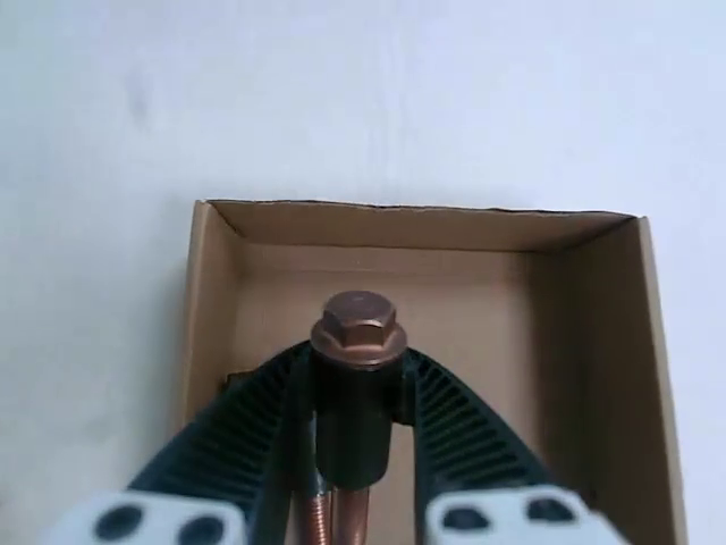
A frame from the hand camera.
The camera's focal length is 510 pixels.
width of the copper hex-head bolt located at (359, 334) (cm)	2
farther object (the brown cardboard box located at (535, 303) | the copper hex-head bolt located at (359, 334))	brown cardboard box
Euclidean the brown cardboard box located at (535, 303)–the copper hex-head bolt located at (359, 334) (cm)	12
